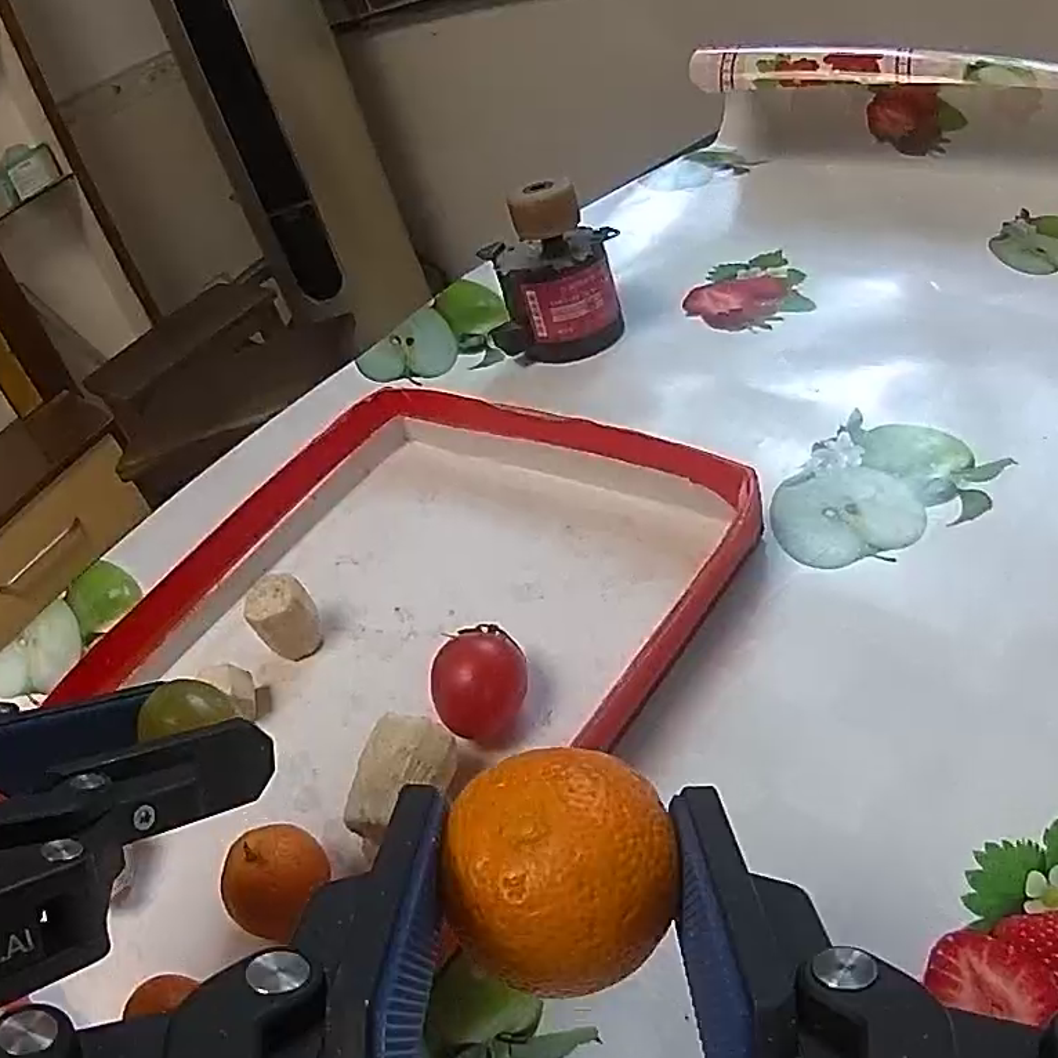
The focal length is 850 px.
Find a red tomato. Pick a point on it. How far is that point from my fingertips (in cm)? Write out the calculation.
Where the fingertips would meet: pixel (559, 826), depth ≈ 12.9 cm
Red tomato: pixel (479, 678), depth ≈ 26.3 cm
Ahead = object depth − fingertip depth = 26.3 − 12.9 = 13.4 cm
Right of the fingertips ≈ -2.4 cm
Down from the fingertips ≈ -1.0 cm
Distance = √(ahead² + right² + down²) = √(13.4² + (-2.4)² + (-1.0)²) = 13.6 cm
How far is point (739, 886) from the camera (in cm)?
9.7
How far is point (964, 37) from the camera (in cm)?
98.4
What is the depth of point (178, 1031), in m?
0.068
